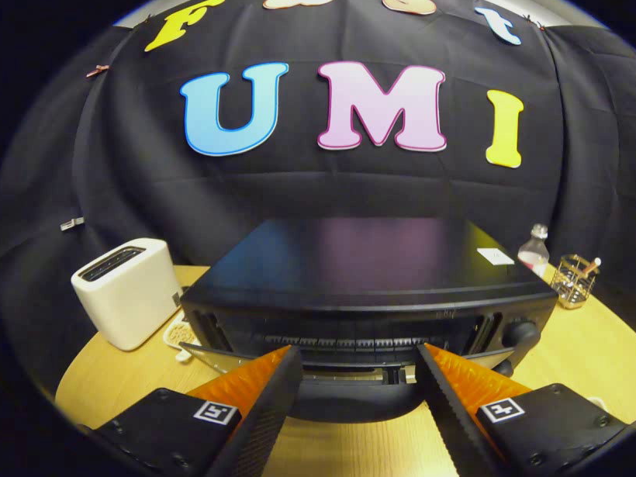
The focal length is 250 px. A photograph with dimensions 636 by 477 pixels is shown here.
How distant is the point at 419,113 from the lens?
1.915 ft

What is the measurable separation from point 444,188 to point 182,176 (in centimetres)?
78.9

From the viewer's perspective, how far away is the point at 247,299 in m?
0.200

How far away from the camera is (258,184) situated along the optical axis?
69.1 cm

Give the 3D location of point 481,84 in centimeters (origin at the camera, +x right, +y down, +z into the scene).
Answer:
(46.7, -56.1, 51.6)

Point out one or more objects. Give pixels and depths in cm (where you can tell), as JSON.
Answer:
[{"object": "white slot toaster", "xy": [125, 291]}, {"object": "black toaster oven", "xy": [370, 285], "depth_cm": 20.8}, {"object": "round wooden table", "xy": [598, 354]}, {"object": "wire holder", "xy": [575, 278]}, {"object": "clear bottle", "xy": [534, 250]}]

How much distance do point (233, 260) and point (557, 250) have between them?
1.128 m

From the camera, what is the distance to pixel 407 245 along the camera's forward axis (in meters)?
0.285

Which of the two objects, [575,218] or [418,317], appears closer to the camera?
[418,317]

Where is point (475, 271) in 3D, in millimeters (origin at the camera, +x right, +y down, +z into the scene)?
(150, 36, 208)

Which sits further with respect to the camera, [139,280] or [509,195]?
[509,195]

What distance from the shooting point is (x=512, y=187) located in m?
0.642

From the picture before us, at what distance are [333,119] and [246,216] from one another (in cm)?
39.5

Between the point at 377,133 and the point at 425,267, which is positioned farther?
the point at 377,133

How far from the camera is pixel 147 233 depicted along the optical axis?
0.753 meters

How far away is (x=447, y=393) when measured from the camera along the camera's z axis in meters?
0.076

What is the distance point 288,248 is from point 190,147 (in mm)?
598

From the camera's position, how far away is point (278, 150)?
0.651m
